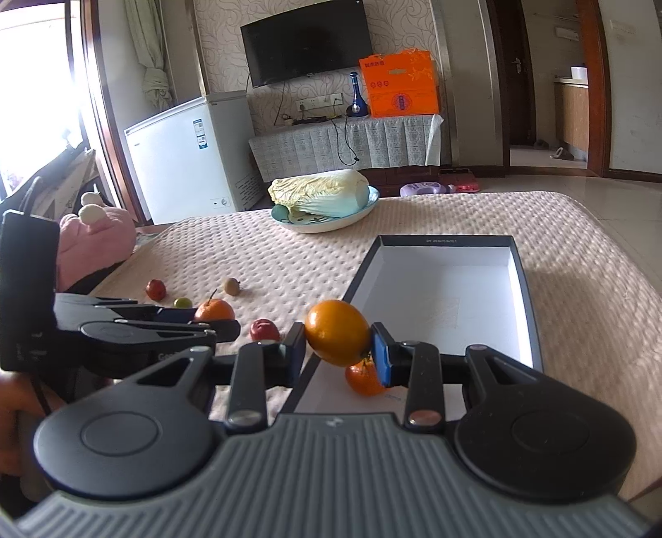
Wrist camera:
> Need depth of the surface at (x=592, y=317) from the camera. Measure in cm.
23.2 cm
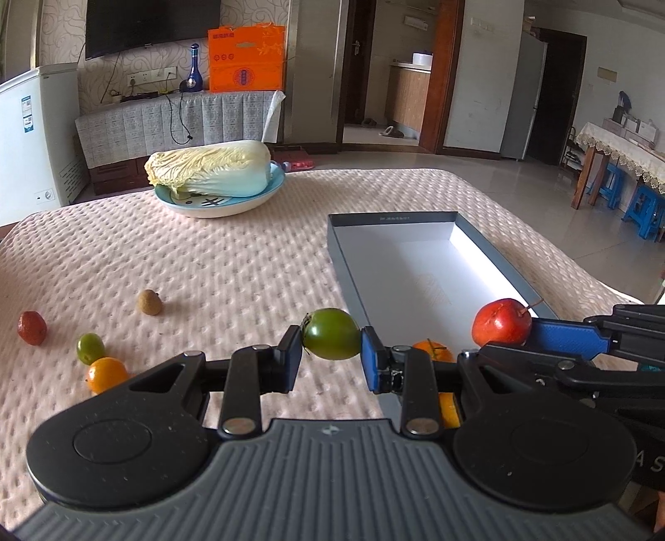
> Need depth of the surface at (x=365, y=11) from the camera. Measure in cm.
254.6 cm
